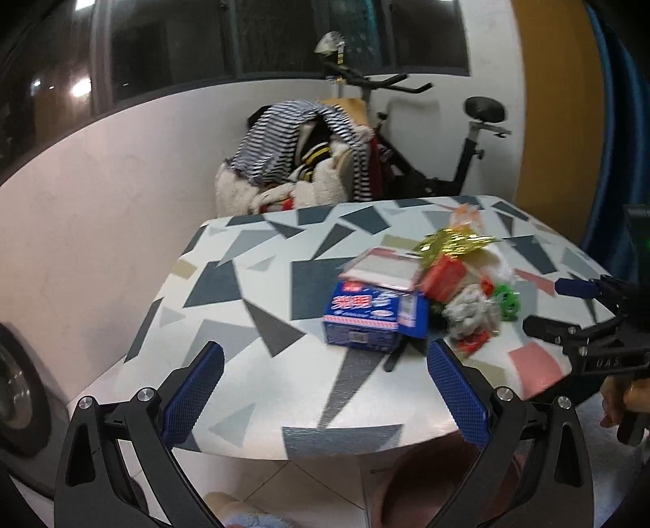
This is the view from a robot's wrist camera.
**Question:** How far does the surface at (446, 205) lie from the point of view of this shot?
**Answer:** 60.1 cm

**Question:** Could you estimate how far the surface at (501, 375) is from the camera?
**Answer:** 21.5 cm

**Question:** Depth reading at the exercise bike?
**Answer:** 91.8 cm

